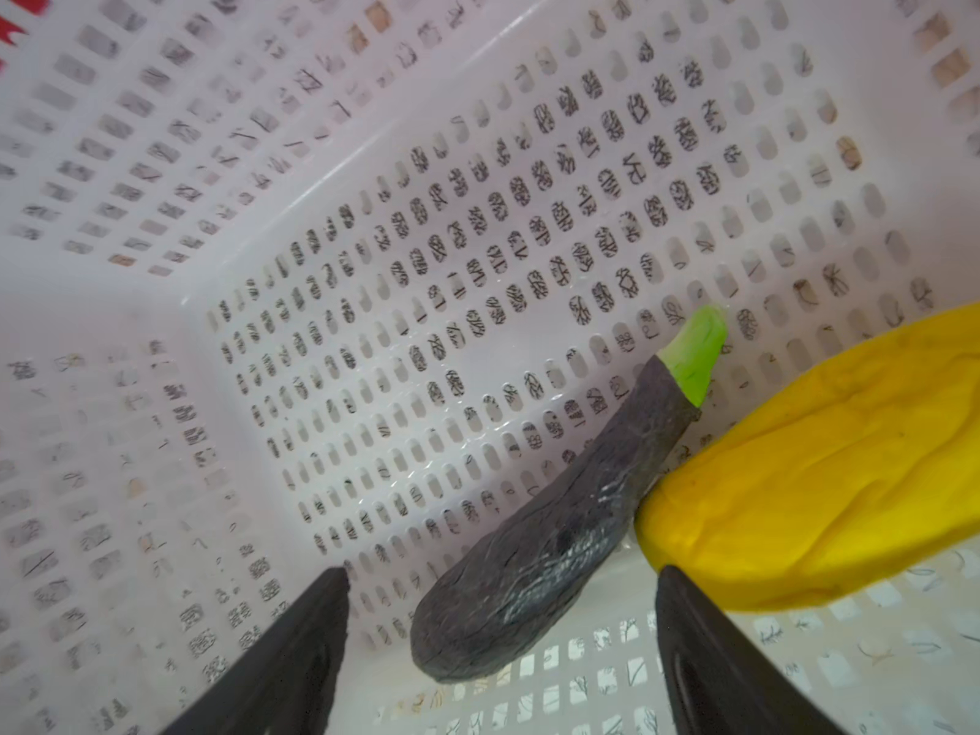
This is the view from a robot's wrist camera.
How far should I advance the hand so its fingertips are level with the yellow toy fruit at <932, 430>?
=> That'd be 0.014 m.
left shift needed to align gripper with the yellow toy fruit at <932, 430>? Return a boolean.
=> false
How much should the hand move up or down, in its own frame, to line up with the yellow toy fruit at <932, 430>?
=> It's 0.031 m up in the gripper's frame.
